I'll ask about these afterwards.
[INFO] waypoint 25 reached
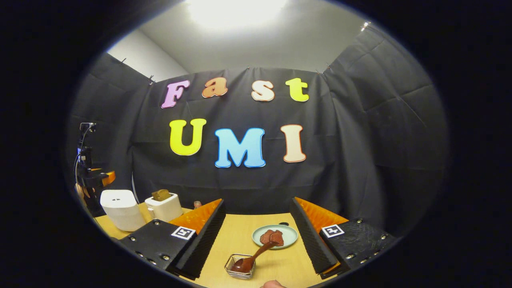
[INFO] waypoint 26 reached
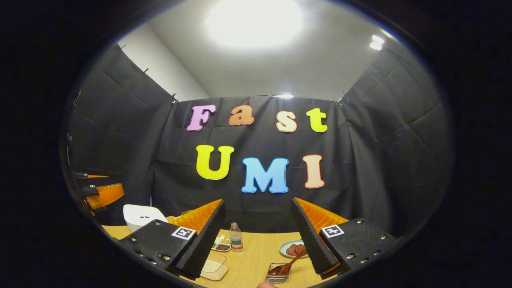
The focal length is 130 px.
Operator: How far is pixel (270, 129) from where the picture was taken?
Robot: 1.04 m
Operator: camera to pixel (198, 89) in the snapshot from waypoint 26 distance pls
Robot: 2.19 m
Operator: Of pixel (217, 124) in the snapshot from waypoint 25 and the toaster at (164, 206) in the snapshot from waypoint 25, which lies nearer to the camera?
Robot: The toaster at (164, 206) in the snapshot from waypoint 25
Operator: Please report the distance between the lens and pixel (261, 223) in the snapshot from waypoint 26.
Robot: 0.77 m
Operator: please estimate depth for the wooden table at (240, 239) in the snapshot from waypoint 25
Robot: 0.42 m
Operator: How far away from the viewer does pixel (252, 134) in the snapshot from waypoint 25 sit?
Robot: 0.87 m
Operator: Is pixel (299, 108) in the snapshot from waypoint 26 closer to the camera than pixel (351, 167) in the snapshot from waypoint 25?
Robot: No
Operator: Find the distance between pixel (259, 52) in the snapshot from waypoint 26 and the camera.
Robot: 1.44 m
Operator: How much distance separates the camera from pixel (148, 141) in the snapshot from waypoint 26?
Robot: 0.87 m
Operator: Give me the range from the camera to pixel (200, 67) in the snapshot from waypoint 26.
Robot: 1.78 m
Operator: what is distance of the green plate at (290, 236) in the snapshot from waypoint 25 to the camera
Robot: 0.41 m
